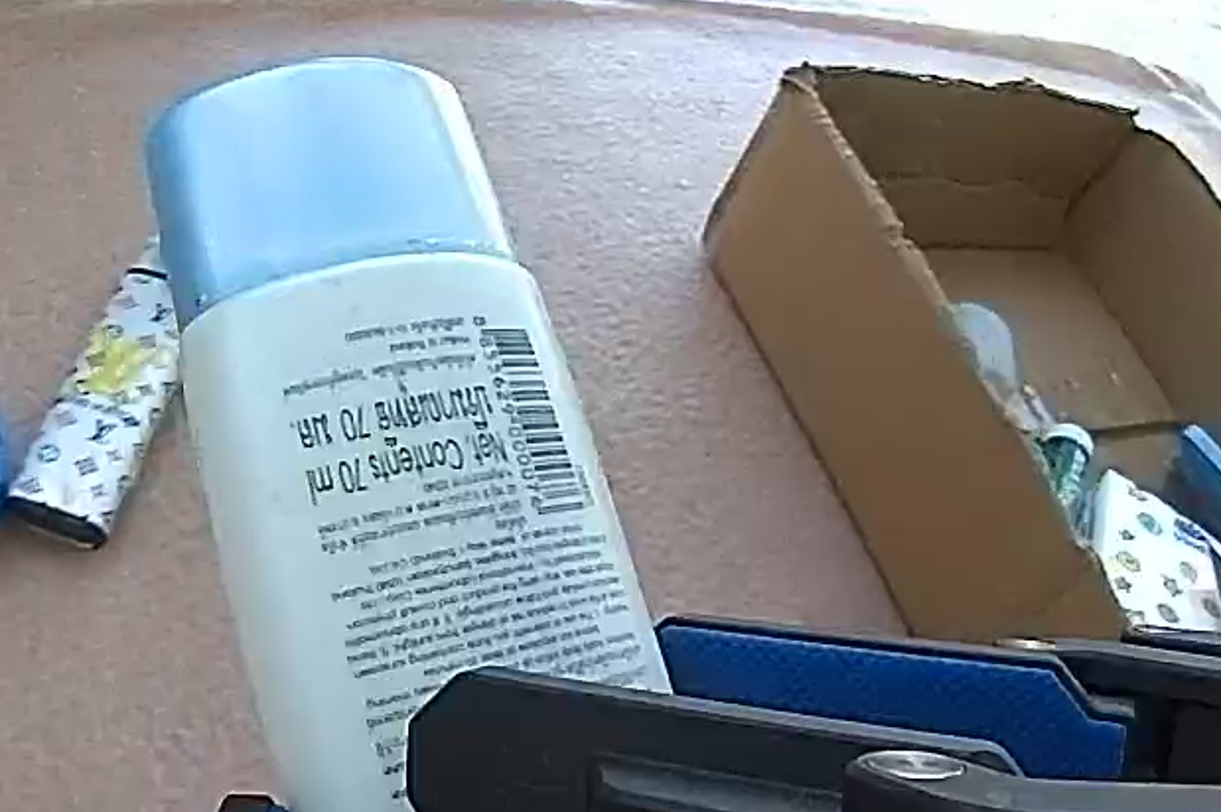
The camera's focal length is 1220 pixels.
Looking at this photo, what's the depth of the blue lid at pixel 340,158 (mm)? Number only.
134
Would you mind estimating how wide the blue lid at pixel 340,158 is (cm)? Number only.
3.9
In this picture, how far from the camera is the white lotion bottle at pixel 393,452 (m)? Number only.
0.125
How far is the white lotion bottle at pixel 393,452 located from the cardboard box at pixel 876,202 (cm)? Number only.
18.7
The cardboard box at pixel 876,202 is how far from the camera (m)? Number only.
0.268
